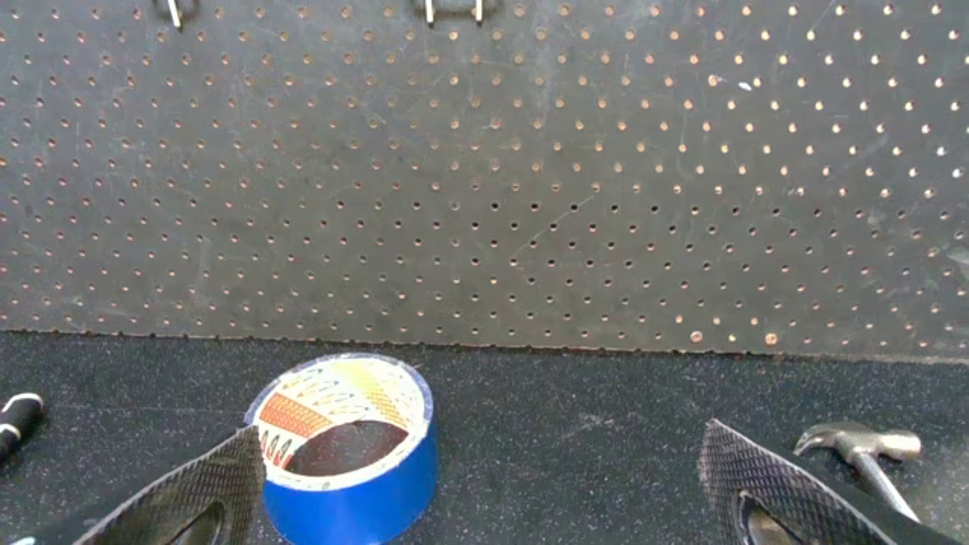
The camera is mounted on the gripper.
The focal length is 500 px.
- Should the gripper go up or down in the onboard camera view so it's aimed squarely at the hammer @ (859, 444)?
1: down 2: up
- 1
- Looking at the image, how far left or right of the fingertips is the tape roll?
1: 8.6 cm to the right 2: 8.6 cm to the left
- 2
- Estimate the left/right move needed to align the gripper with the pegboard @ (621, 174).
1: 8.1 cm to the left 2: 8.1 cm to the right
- 2
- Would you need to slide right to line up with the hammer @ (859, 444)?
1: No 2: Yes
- 2
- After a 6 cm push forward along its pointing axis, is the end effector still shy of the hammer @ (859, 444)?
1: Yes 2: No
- 1
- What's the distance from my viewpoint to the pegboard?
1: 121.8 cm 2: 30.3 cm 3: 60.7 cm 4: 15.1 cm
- 2
